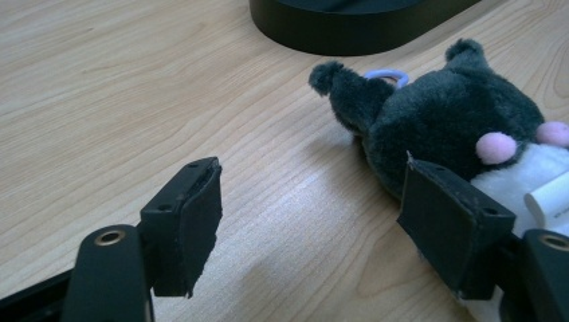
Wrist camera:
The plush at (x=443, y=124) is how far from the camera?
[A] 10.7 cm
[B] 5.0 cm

A

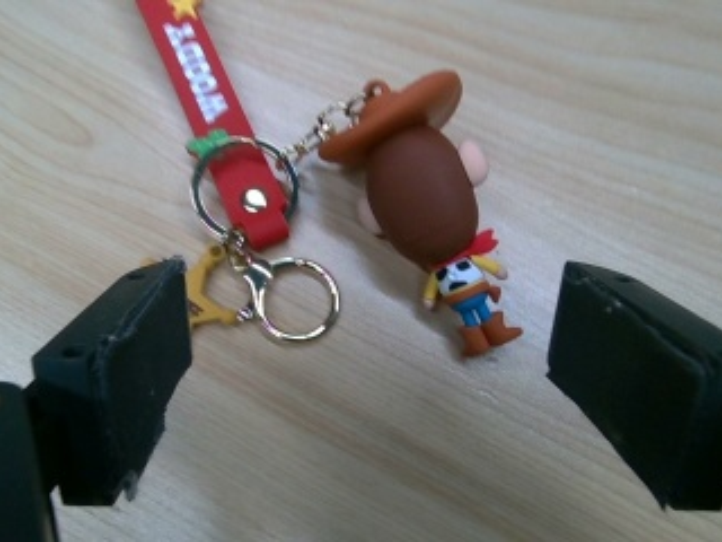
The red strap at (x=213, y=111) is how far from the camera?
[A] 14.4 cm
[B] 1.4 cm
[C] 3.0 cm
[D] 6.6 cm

A

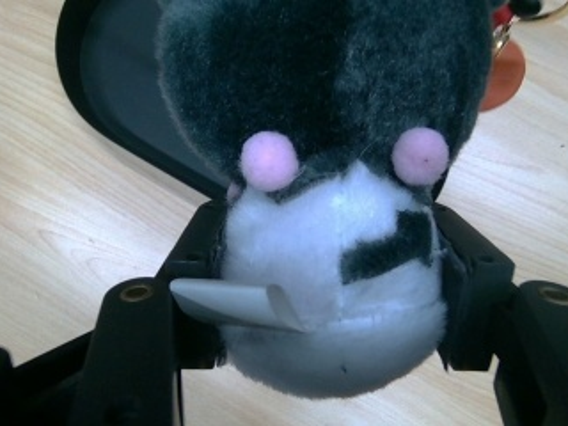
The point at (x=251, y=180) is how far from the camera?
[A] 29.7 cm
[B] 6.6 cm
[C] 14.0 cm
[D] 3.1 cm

B

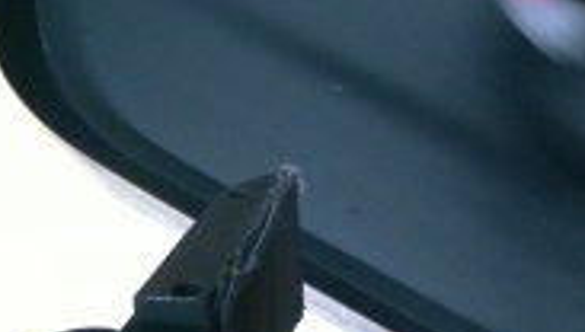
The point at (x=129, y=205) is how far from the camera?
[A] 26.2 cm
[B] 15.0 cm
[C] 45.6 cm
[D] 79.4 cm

A

